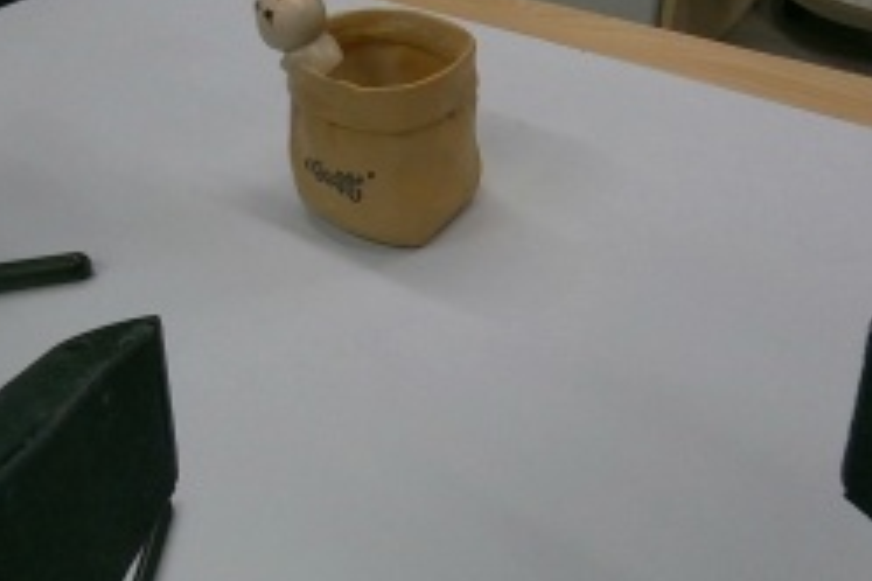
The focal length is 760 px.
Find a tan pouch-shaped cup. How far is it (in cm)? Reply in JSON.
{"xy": [386, 127], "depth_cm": 28.7}
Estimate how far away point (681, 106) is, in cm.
40.9
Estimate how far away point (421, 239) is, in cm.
32.6
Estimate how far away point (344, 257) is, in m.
0.329
